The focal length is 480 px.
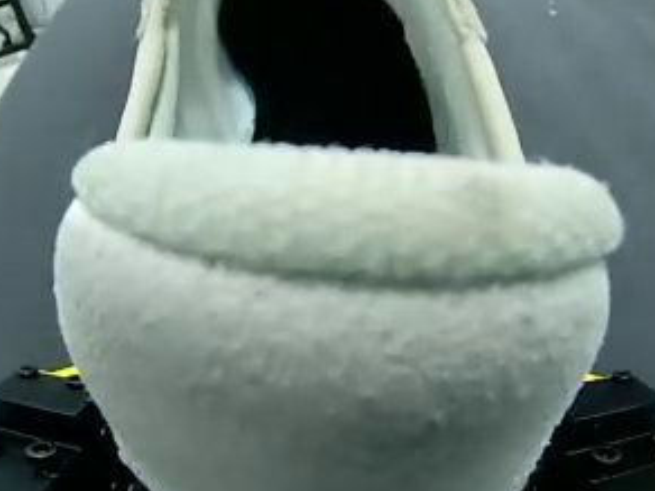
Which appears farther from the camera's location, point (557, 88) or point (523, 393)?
point (557, 88)

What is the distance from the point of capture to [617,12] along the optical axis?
26.4 centimetres

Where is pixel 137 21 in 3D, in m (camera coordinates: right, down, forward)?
(-0.121, -0.139, 0.259)

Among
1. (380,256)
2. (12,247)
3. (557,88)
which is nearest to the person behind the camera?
(380,256)

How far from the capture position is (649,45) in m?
0.239

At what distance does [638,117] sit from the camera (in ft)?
0.652

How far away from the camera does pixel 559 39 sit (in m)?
0.238

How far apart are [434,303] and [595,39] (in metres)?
0.281

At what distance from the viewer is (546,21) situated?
0.819 feet

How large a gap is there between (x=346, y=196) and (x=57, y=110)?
229 millimetres

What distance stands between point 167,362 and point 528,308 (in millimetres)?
38

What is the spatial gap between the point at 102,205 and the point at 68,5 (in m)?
0.339

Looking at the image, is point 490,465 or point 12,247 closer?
point 490,465

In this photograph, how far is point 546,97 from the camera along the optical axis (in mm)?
207

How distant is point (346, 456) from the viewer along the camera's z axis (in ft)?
0.161

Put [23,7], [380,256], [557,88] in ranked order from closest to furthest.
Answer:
[380,256], [557,88], [23,7]

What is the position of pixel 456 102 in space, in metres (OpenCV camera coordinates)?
(0.027, -0.029, 0.093)

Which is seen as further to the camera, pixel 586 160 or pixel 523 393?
pixel 586 160

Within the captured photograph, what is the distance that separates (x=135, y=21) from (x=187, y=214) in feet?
0.908

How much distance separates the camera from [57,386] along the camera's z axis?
7.5 centimetres

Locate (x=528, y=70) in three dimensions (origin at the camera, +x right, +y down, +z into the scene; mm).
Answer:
(105, -88, 219)

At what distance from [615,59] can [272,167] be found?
0.897 feet

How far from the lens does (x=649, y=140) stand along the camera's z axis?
0.622ft
